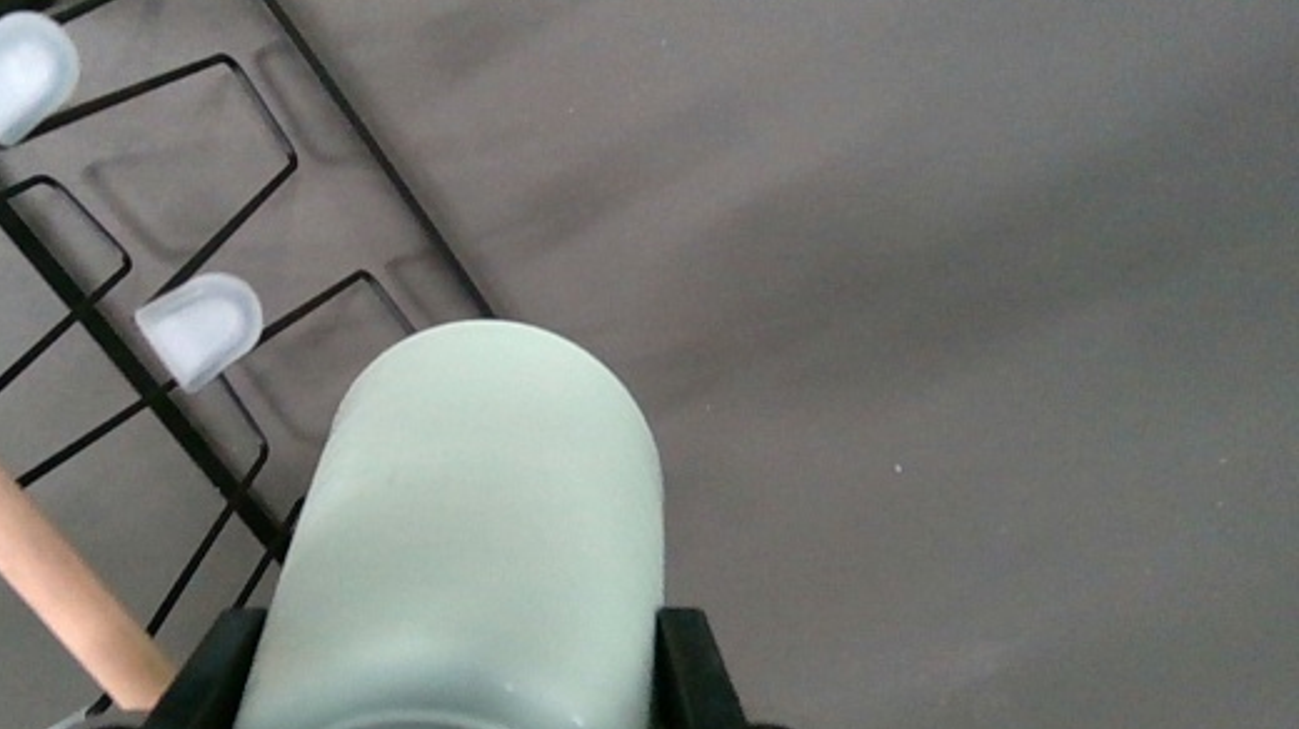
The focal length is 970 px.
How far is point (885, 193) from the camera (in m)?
0.338
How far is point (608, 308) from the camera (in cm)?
35.7
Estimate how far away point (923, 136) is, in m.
0.331
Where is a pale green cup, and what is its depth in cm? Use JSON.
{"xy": [450, 650], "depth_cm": 12.0}
